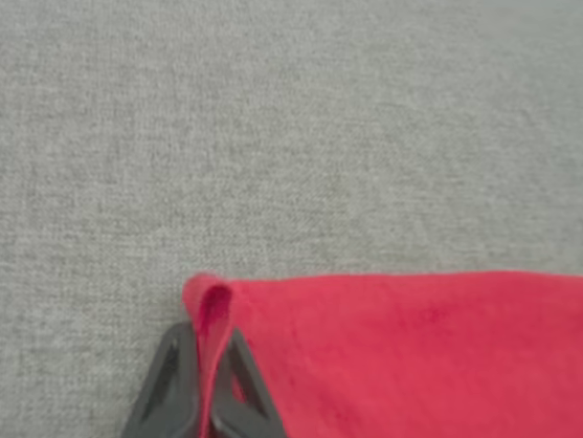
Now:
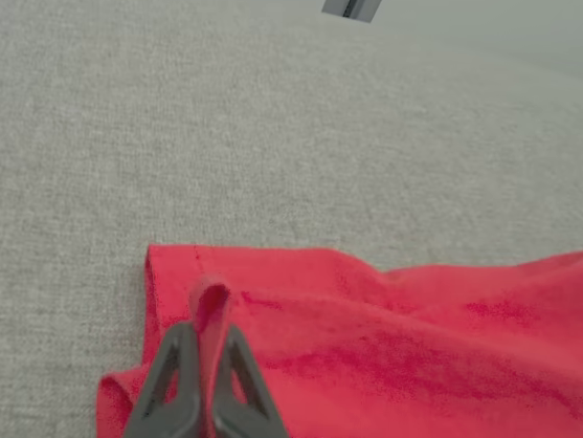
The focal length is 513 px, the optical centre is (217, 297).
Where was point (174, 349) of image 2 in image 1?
on the gripper
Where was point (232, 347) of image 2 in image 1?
on the gripper
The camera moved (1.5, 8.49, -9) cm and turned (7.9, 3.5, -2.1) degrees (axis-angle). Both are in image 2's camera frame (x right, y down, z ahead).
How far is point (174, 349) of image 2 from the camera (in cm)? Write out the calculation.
Match in image 1: it moves with the camera, so can't triangulate
Depth ≈ 9.6 cm
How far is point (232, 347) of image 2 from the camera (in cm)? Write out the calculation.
Match in image 1: it moves with the camera, so can't triangulate
Depth ≈ 9.7 cm
